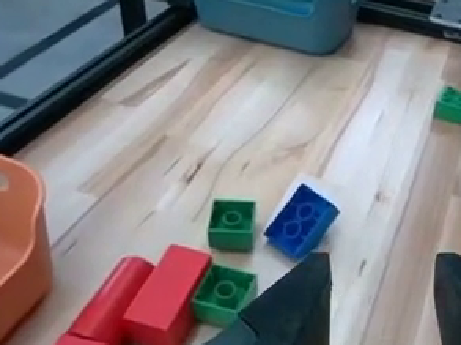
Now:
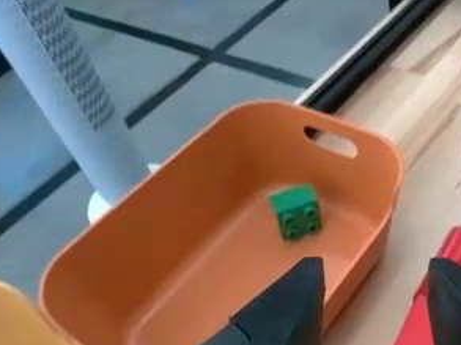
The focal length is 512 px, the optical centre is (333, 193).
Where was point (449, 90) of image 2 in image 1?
[158, 122]
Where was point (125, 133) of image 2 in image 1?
out of view
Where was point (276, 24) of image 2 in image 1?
[53, 59]
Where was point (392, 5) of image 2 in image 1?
[128, 39]
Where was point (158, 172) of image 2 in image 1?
out of view
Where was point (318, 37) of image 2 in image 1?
hidden
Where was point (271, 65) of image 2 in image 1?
hidden
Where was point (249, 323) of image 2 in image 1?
on the gripper
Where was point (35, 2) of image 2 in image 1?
out of view
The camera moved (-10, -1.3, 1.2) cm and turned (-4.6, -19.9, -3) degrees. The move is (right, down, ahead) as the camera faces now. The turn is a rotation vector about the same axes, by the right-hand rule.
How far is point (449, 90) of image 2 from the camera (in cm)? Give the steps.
In image 1: (158, 122)
Lens distortion: small
With the camera's turn undone = (158, 122) rotated by (4.6, 19.9, 3) degrees = (346, 80)
Parallax in x = 346 - 449 = -103 px
Pixels from centre = 346 - 333 = 13 px
Depth = (focal length * move right - pixels from centre * move ahead) / parallax = (512 * (-10) - 13 * 1.2) / (-103) = (-5120 - 15.6) / (-103) = -5135.6 / (-103) = 49.9 cm
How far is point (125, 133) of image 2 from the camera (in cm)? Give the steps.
In image 1: out of view, so can't triangulate
Estimated depth ≈ 148.8 cm
